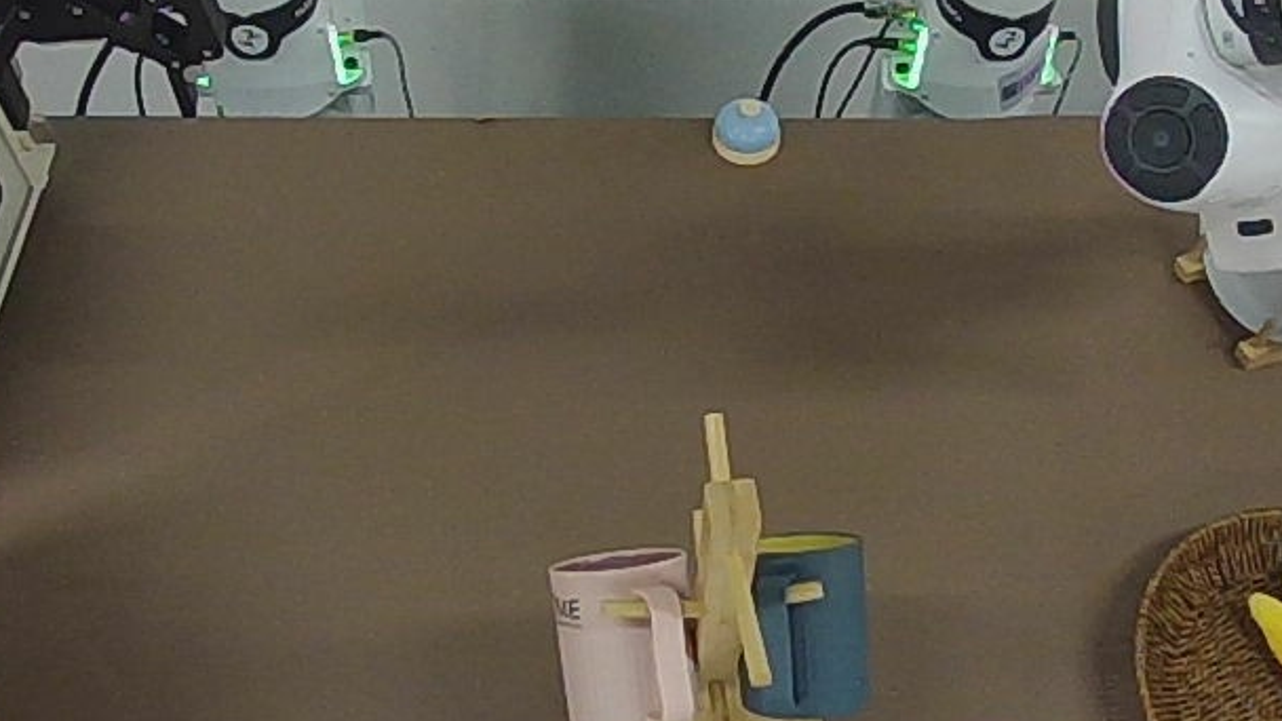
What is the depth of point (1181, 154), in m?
0.721
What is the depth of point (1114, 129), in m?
0.743
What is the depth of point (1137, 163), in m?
0.739
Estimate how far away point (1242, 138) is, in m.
0.716
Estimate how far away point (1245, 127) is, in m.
0.714
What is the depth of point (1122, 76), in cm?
74.5
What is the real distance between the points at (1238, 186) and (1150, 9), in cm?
11.4
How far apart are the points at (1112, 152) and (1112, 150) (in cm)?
0.1
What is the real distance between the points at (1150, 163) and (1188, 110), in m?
0.036
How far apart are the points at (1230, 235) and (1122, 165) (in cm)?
15.3
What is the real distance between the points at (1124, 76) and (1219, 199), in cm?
8.9
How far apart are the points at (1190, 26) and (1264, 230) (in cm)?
17.6
